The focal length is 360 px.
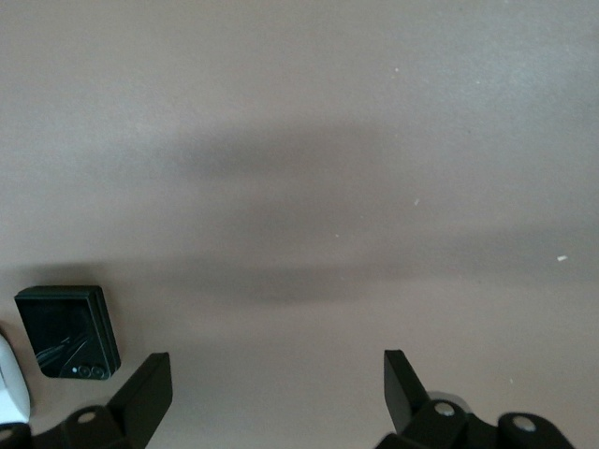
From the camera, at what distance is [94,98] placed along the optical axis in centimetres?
25.2

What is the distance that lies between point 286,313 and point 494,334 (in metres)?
0.149

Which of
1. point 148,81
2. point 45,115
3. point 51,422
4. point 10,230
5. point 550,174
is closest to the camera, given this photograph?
point 550,174

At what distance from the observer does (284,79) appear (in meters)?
0.226

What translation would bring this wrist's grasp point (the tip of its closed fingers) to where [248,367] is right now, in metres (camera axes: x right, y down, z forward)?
(-0.033, 0.057, 0.133)

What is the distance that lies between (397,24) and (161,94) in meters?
0.156

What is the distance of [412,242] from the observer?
24.3cm

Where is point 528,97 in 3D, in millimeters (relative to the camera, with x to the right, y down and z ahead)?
(130, -74, 206)

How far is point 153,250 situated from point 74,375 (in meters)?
0.147

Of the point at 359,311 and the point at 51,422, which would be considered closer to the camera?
the point at 359,311

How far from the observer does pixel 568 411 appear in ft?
0.849

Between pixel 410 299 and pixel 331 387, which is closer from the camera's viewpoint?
pixel 410 299

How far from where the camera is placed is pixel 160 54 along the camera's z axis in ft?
0.772

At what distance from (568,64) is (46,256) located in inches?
15.47

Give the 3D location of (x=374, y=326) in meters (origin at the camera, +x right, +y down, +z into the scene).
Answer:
(0.054, 0.074, 0.266)

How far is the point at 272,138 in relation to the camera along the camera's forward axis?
0.239m

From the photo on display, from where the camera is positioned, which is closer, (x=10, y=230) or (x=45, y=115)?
(x=45, y=115)

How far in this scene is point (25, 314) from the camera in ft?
0.991

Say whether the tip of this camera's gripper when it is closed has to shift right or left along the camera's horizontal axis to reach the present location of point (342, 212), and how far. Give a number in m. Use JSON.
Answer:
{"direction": "right", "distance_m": 0.038}

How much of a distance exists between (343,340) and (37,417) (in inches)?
12.90

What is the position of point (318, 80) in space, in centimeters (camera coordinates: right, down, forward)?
(1.0, -9.0, 22.3)

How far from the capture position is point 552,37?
196mm

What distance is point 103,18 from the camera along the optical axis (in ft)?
0.769

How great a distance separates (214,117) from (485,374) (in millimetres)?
265

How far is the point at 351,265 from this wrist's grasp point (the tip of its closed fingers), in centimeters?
10.7

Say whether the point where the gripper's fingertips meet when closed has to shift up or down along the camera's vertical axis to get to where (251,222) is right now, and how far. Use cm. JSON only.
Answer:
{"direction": "up", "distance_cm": 6.2}

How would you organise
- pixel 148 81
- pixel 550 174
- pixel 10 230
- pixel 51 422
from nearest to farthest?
pixel 550 174 → pixel 148 81 → pixel 10 230 → pixel 51 422
